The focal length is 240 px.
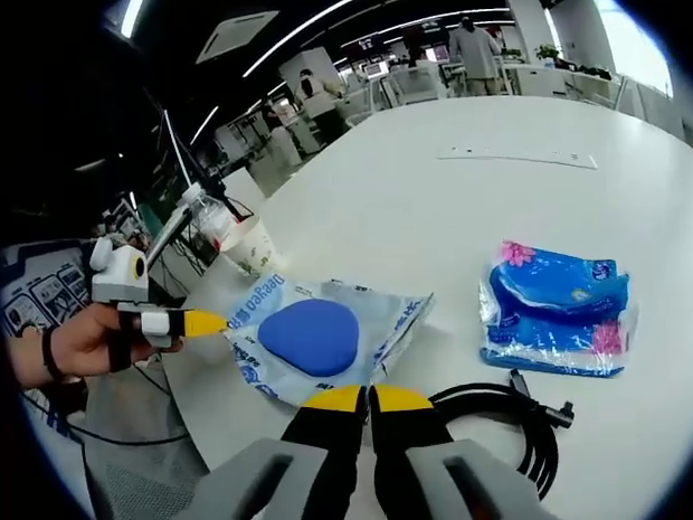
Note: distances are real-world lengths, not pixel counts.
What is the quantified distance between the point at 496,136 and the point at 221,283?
0.613 metres

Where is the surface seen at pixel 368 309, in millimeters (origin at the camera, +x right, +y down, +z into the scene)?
(17, 39, 185)

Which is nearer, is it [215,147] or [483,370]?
[483,370]

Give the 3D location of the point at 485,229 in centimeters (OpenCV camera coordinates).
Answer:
(14.8, -3.4, 22.0)

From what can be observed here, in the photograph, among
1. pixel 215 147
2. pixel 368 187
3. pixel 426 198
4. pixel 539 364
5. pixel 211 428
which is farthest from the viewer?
pixel 215 147

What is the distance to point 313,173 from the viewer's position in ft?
1.962

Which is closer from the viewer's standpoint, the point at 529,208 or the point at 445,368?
the point at 445,368

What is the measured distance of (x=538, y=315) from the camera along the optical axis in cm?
12.7

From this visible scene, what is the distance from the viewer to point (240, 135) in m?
4.313

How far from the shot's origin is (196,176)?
1.787ft

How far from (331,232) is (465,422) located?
294 mm

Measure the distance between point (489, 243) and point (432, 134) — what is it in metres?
0.383

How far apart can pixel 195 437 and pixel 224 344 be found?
14.5cm

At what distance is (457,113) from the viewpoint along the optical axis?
0.526 m

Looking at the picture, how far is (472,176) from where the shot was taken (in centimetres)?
29.4

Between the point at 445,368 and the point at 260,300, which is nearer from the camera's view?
the point at 445,368

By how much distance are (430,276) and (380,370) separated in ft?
0.386

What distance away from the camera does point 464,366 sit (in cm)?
14.4

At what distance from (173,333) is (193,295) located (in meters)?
0.325

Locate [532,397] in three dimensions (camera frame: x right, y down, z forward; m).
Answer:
(0.124, 0.091, 0.101)

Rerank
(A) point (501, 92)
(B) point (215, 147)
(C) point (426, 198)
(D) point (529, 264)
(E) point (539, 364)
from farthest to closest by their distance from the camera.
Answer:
(B) point (215, 147) → (A) point (501, 92) → (C) point (426, 198) → (D) point (529, 264) → (E) point (539, 364)

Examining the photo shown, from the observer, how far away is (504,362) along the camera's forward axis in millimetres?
126

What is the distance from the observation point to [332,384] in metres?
0.150
